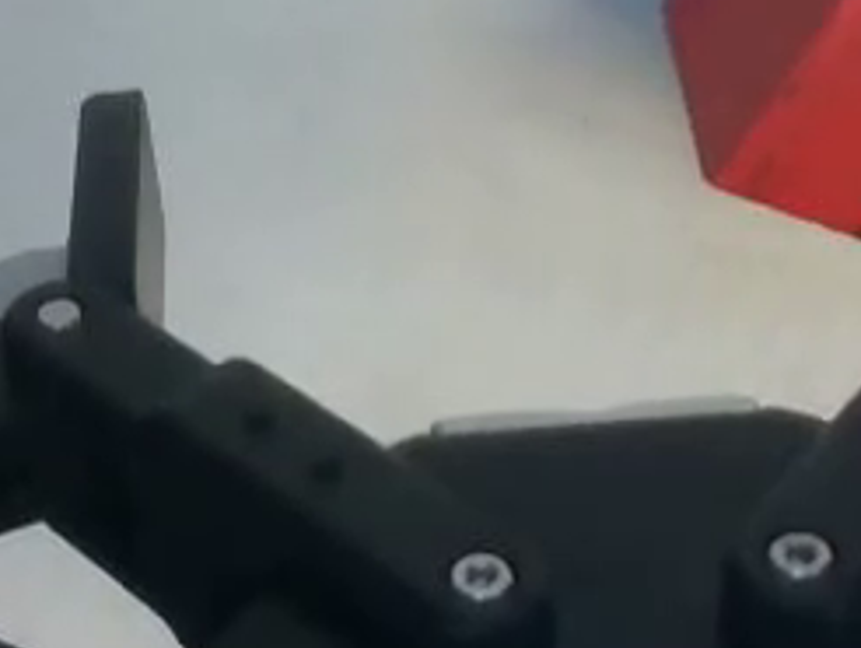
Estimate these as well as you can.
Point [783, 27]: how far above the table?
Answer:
0.040 meters
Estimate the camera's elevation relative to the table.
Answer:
0.289 meters
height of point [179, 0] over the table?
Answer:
0.000 meters
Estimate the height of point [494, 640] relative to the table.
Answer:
0.202 meters
